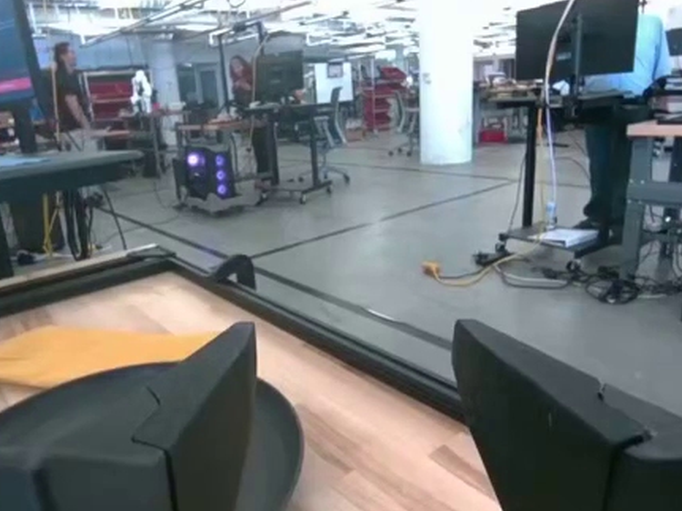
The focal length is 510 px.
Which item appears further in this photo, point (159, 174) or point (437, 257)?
point (159, 174)

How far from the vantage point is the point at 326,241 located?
355.0cm

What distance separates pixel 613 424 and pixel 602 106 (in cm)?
308.6

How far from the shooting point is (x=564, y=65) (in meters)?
2.719

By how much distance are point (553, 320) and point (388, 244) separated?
4.292ft

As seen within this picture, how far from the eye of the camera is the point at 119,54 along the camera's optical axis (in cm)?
498.0

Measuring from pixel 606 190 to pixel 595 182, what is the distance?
76 mm

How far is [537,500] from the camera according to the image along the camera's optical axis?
3.07 inches

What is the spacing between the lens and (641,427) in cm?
6.5

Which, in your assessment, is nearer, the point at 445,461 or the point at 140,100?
the point at 445,461

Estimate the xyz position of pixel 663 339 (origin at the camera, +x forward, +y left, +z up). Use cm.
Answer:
(211.7, -127.8, -33.3)

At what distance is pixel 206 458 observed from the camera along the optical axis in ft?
0.231

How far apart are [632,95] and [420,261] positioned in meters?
1.373

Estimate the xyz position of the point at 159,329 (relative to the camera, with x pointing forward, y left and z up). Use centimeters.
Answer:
(58.5, 21.2, -8.7)

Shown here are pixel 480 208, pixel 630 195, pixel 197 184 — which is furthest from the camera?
pixel 197 184

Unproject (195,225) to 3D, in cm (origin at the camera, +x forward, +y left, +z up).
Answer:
(402.9, 116.6, 24.0)

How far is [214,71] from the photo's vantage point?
5197mm

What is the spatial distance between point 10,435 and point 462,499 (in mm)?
342

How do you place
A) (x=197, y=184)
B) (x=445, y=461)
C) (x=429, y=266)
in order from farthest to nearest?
(x=197, y=184)
(x=429, y=266)
(x=445, y=461)

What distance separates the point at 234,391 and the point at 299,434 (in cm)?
29.9

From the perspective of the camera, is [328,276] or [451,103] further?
[451,103]

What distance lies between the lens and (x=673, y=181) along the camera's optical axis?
2.425 metres

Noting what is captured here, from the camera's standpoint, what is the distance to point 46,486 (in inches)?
1.38
